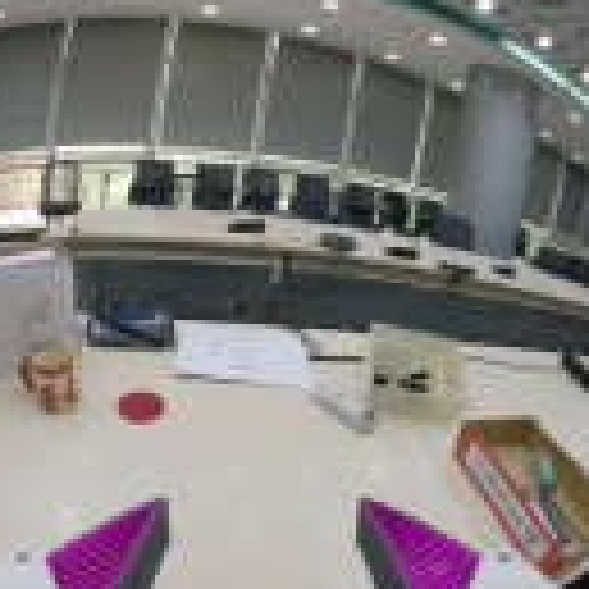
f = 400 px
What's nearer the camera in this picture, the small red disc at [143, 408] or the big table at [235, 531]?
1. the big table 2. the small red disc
1
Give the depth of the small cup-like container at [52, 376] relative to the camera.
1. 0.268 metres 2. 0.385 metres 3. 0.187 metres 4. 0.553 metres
4
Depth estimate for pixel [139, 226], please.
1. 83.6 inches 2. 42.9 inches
1
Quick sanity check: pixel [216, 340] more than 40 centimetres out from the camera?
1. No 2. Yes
2
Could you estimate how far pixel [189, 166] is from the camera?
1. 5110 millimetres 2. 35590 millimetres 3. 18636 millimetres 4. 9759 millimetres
1
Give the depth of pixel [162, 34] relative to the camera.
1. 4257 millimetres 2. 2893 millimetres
1
